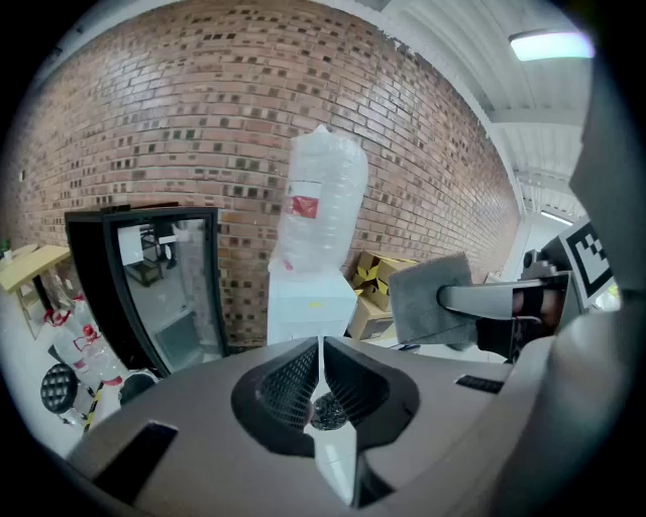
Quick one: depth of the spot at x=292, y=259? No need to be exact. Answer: Approx. 48 centimeters
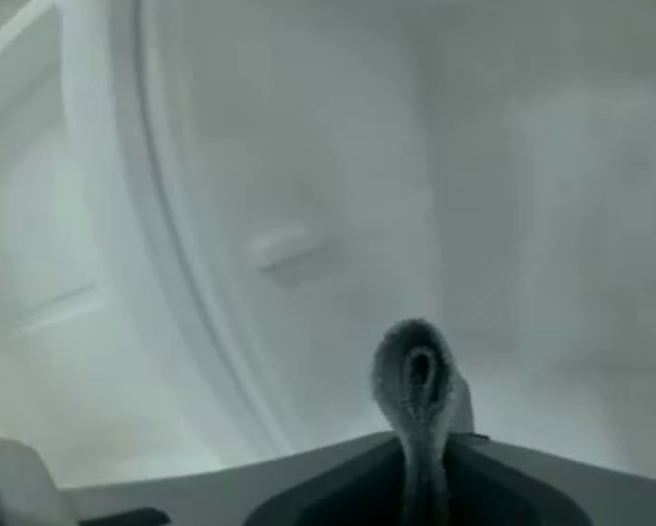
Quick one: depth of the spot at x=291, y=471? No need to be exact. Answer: Approx. 7 centimeters
